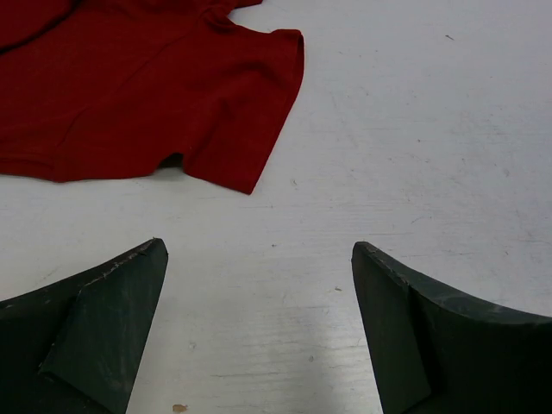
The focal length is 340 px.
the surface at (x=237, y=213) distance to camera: 22.7 cm
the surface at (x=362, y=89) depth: 30.1 cm
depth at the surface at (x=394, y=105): 29.2 cm
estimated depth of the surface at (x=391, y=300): 10.1 cm
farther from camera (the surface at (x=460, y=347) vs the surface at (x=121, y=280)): The surface at (x=121, y=280)
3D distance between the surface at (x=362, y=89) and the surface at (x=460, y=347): 27.7 cm
